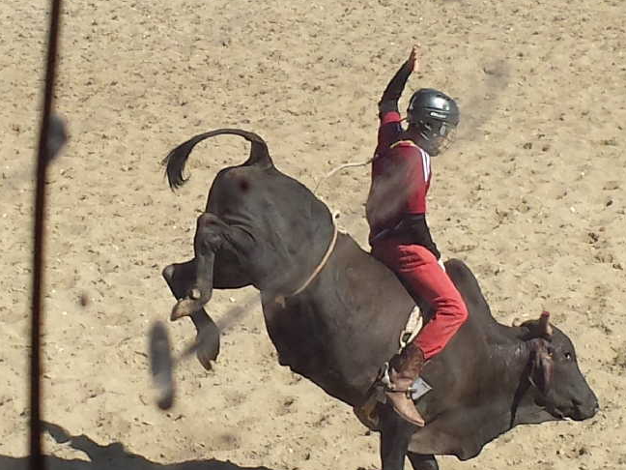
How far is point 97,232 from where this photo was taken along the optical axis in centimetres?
1690

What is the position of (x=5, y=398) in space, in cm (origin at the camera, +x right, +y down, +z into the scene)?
(-168, 90, 1271)

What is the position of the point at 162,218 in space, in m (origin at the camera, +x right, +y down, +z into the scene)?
(-1.13, -0.13, 17.54)

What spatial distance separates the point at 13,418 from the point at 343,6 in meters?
16.5

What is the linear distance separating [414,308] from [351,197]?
27.0ft

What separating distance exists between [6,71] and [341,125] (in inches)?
153

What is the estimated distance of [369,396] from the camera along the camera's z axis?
10.4m

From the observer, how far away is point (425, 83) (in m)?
23.4

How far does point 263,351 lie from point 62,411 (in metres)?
1.82

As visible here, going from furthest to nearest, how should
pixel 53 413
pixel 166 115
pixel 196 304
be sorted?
pixel 166 115 → pixel 53 413 → pixel 196 304

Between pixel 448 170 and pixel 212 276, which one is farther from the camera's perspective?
pixel 448 170

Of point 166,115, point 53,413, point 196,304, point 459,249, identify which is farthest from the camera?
point 166,115

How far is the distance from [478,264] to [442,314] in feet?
20.5

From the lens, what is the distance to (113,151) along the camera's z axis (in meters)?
19.8

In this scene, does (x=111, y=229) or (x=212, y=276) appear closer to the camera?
(x=212, y=276)

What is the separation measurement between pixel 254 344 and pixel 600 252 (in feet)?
11.4

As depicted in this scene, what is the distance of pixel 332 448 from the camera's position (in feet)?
41.0

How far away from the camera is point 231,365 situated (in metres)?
13.9

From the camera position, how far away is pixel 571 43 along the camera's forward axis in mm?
26042

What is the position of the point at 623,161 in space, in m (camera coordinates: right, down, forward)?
(2.68, -0.64, 20.07)

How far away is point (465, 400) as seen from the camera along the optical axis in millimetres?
10994

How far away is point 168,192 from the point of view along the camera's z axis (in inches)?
725
